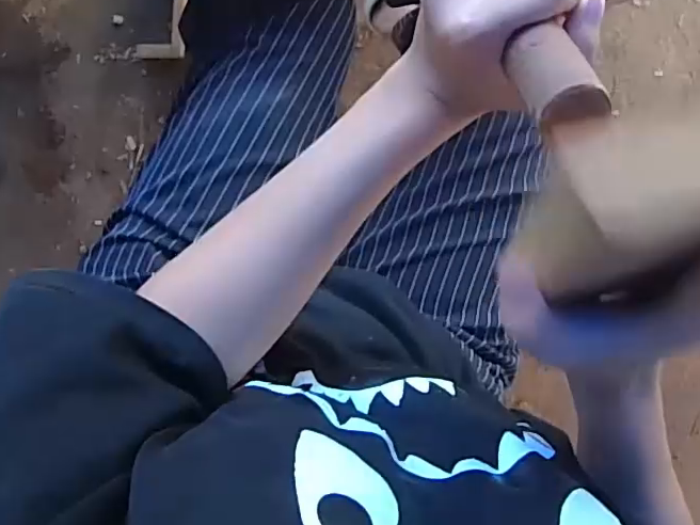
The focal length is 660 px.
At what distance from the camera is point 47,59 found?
39.72 inches

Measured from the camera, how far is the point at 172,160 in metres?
0.485

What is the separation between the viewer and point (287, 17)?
48.3 cm

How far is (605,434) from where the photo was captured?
0.978 feet

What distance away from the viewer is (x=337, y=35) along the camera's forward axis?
505 mm

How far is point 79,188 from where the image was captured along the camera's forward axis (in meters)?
1.072

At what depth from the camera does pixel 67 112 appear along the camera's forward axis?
103.1 centimetres

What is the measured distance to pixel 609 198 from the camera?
150mm

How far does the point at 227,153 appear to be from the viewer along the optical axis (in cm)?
47.5
